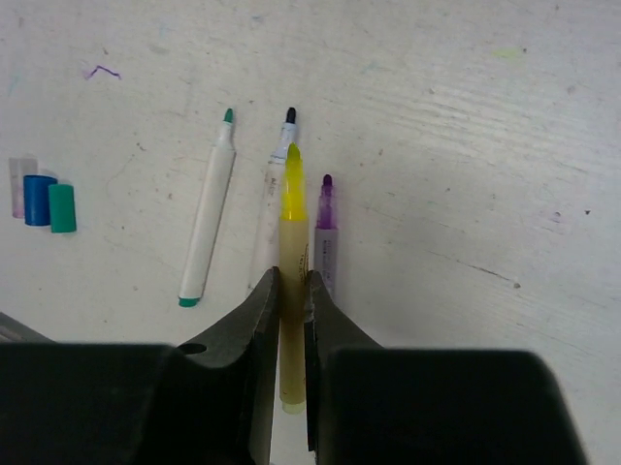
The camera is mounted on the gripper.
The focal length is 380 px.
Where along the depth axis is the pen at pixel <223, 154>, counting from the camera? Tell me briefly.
19.3cm.

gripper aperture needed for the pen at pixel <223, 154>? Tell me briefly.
Just about 1.3cm.

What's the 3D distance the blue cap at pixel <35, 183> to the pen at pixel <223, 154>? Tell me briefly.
roughly 13.3cm

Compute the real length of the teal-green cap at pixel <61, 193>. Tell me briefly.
Roughly 3.0cm at its longest.

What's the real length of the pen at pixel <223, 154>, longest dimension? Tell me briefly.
11.1cm.

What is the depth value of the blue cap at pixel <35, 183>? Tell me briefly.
23.3cm, roughly.

